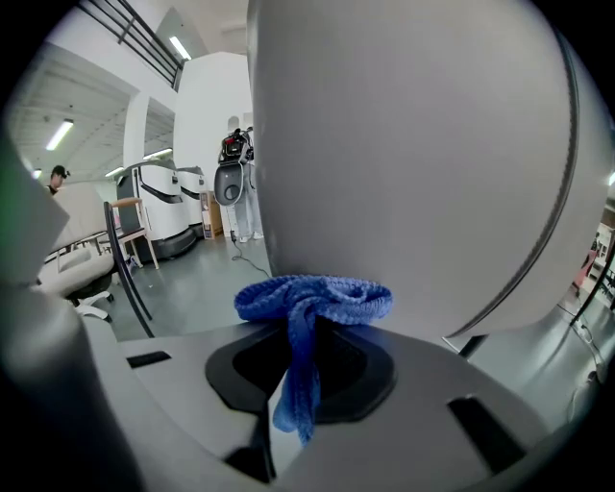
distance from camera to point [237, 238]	165 cm
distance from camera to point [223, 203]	131 cm
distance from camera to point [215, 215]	176 cm
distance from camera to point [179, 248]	120 cm
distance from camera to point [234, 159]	123 cm
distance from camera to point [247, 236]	168 cm
